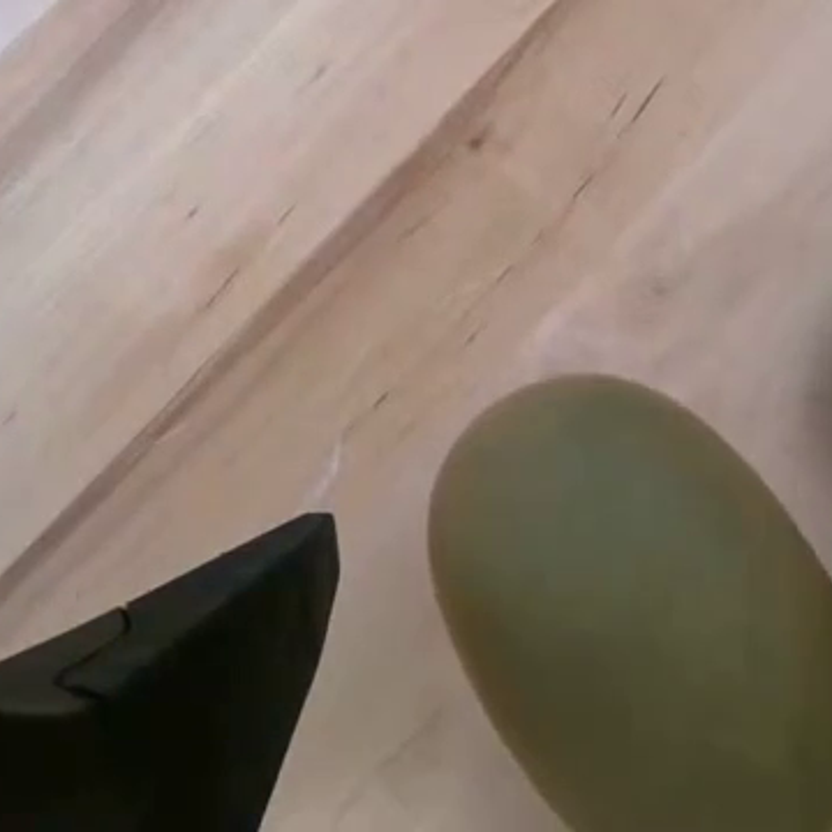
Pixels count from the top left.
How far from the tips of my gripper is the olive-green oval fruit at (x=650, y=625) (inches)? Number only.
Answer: 0.7
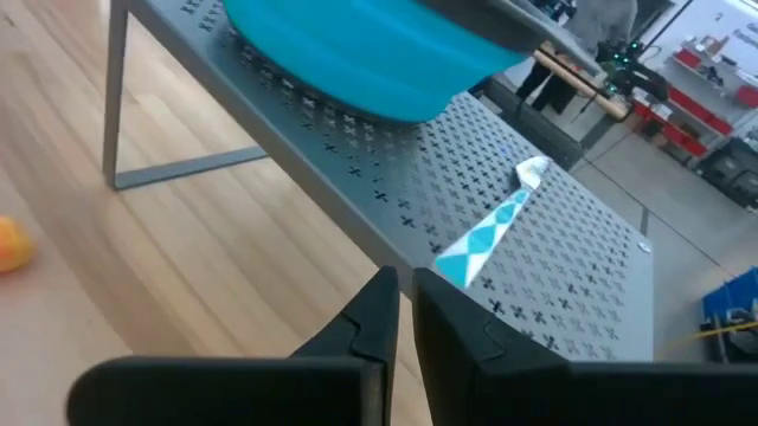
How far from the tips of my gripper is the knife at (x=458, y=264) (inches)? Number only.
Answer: 1.7
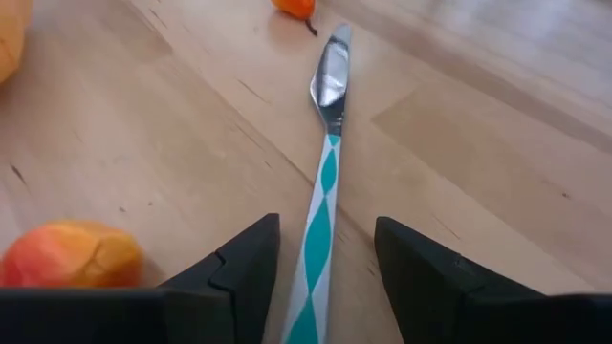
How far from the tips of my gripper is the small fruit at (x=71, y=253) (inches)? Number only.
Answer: 3.0
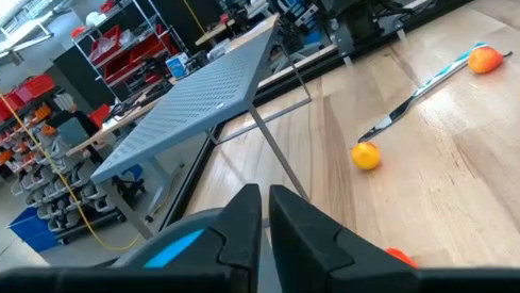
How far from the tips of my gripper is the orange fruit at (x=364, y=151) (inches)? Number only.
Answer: 11.9
